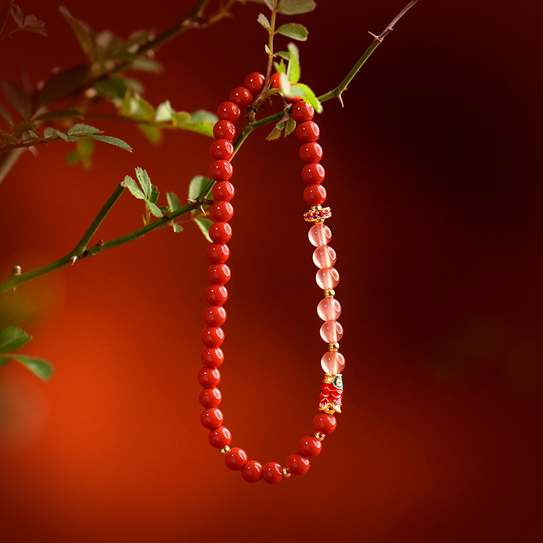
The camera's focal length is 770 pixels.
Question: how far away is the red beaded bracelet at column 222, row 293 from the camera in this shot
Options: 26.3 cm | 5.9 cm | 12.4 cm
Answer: 26.3 cm

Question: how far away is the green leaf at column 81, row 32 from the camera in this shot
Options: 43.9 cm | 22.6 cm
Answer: 22.6 cm

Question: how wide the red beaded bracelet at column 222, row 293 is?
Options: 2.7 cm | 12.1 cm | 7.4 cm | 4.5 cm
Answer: 4.5 cm

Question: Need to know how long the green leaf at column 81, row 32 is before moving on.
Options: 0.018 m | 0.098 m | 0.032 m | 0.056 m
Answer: 0.018 m

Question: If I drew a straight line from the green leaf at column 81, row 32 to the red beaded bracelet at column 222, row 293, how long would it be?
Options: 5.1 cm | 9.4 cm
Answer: 9.4 cm

